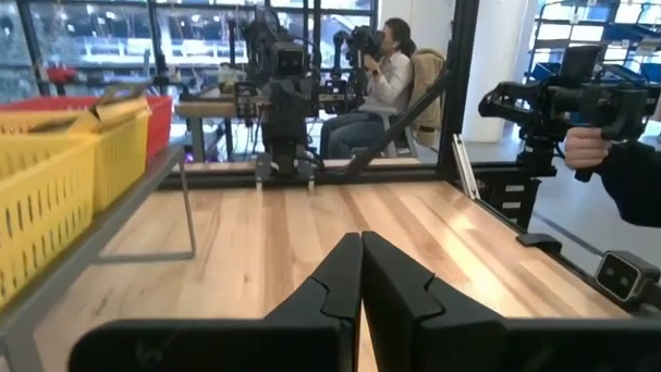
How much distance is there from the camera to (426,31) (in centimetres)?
382.8

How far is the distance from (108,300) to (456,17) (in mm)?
744

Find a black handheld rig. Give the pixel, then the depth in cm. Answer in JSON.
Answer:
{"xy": [557, 99], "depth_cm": 74.3}

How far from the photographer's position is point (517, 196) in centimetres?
83.0

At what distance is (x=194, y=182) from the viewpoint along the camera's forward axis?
730 mm

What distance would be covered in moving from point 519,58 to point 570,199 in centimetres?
185.3

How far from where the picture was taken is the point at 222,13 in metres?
3.482

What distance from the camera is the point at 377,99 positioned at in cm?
226.4

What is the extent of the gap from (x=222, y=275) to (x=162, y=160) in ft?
0.532

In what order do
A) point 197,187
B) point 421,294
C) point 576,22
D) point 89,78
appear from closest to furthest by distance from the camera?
point 421,294 < point 197,187 < point 89,78 < point 576,22

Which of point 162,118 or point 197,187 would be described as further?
point 197,187

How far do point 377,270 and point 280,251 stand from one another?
0.435 metres

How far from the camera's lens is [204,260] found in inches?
18.67

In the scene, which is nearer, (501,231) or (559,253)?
(559,253)

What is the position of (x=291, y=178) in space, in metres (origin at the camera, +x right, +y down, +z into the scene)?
(-0.082, -0.015, 0.744)

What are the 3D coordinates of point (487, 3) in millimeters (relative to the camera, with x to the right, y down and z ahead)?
(1654, -1924, 3682)

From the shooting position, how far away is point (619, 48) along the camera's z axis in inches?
163.20

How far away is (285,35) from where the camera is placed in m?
0.591
